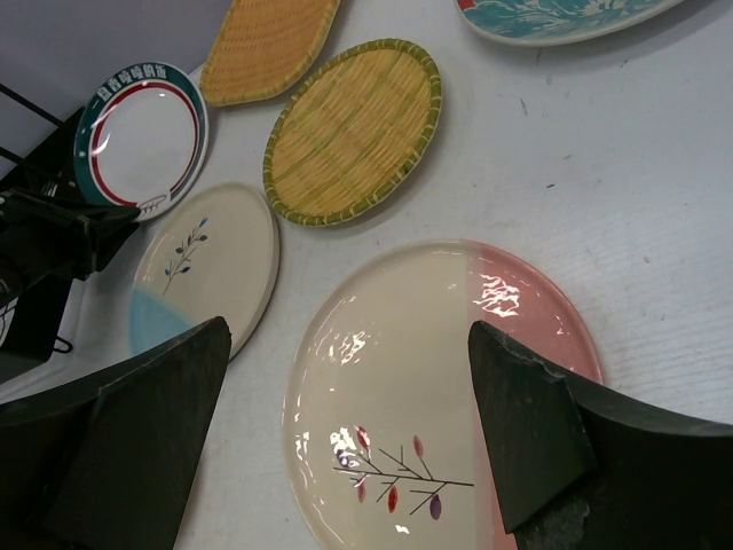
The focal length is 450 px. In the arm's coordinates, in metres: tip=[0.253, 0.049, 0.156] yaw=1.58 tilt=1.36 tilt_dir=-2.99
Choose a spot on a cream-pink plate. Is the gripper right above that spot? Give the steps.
Cream-pink plate: at (401, 378)
Spot straight below the gripper: (487, 397)
Offset right in the picture ≈ -0.054 m
Offset up in the picture ≈ 0.016 m
Picture right, in the arm's axes = (cos(yaw), sin(yaw)) = (cos(1.58), sin(1.58)) = (-0.009, 1.000)
Picture up, in the arm's axes = (-sin(yaw), cos(yaw)) = (-1.000, -0.009)
Move = offset right · picture right + offset up · picture up = -0.054 · (-0.009, 1.000) + 0.016 · (-1.000, -0.009) = (-0.016, -0.054) m
New position = tip + move = (0.253, 0.049) + (-0.016, -0.054) = (0.237, -0.005) m
Distance to move = √((-0.016)² + (-0.054)²) = 0.056 m
Lined up (within 0.02 m)? 0.056 ≥ 0.02, so no
